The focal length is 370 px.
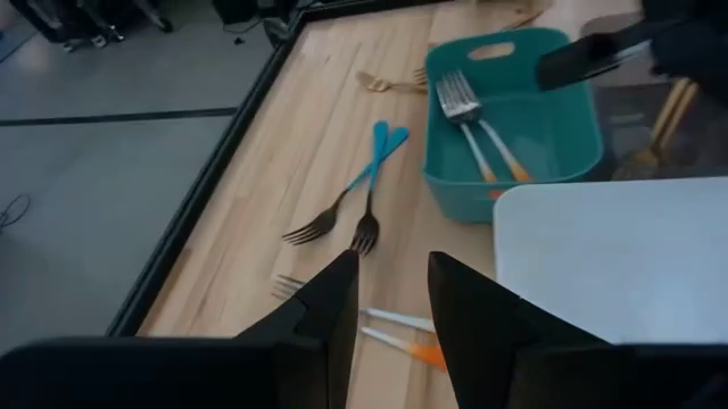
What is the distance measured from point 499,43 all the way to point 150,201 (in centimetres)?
191.5

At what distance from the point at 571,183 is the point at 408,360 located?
18.9cm

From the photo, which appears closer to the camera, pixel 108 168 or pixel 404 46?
pixel 404 46

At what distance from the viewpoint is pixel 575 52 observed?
21.0cm

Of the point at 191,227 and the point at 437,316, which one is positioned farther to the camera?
the point at 191,227

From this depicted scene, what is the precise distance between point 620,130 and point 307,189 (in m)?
0.348

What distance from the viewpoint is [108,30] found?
129.84 inches

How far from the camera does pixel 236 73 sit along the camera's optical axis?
2.431m

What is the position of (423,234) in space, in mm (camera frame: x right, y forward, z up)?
(58, 370, -27)

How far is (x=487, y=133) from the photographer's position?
413 millimetres

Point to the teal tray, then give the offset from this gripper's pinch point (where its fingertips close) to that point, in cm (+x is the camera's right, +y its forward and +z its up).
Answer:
(575,143), offset (18.3, 22.9, 7.9)

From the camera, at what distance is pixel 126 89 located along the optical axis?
2702mm

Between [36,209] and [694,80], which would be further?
[36,209]

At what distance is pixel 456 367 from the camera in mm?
85

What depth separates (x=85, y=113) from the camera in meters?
2.648

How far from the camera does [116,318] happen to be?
0.389 m

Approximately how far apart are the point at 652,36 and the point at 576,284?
7.51 inches

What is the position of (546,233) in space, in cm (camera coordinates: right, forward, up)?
(15.1, 30.7, -2.1)
